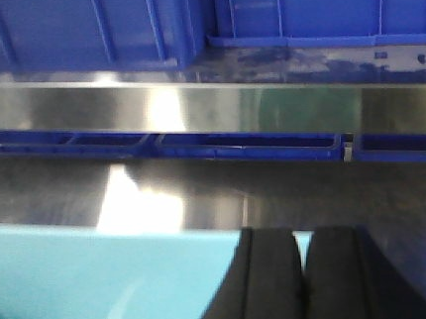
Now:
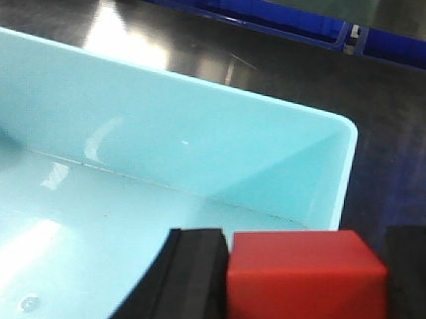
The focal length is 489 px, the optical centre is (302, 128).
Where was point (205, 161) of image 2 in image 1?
hidden
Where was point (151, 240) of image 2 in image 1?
out of view
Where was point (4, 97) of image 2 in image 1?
[21, 289]
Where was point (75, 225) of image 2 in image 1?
out of view
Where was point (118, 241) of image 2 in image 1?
out of view
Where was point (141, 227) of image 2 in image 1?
out of view
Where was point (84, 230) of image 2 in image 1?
out of view
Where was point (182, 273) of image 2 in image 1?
on the gripper
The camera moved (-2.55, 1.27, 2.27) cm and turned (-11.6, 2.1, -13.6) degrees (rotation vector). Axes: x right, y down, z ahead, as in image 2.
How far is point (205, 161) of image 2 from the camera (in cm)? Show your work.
In image 1: hidden, so can't triangulate
Estimated depth ≈ 33.9 cm
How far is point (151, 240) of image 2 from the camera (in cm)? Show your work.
In image 1: out of view, so can't triangulate
Estimated depth ≈ 32.8 cm
